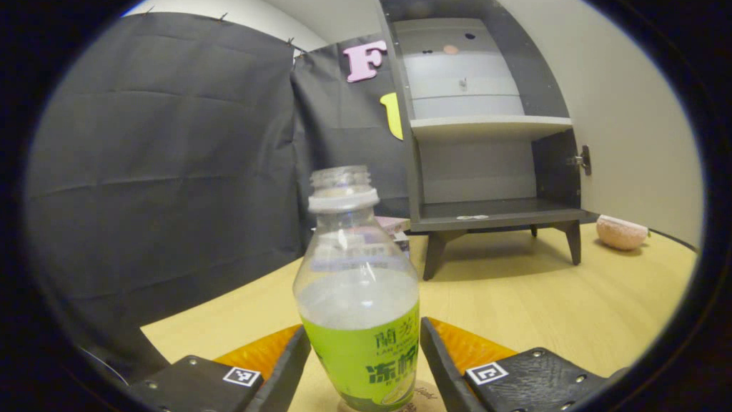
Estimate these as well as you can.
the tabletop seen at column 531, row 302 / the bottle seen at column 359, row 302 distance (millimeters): 374
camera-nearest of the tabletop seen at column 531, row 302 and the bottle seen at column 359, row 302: bottle
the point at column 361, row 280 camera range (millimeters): 99
